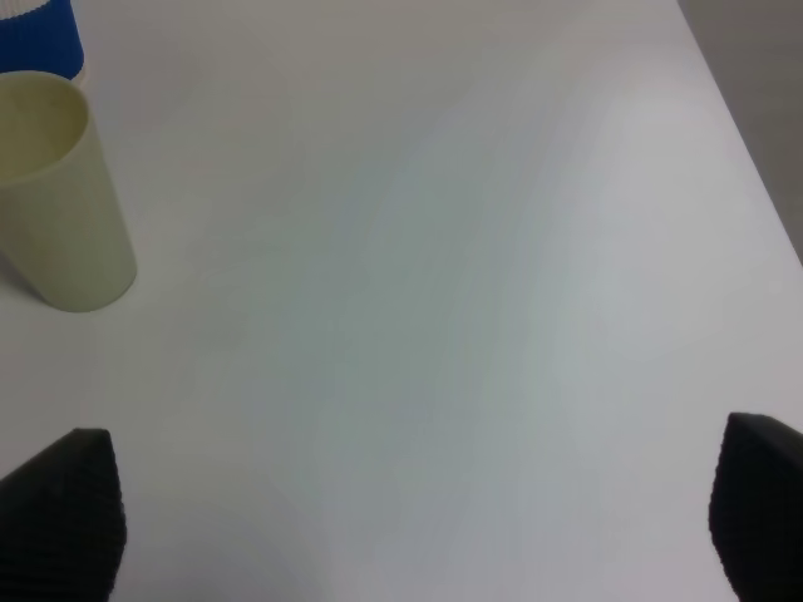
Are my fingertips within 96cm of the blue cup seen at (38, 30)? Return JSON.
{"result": true}
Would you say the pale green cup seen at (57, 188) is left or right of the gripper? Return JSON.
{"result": "left"}
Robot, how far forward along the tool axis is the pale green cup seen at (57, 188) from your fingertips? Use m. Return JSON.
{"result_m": 0.217}
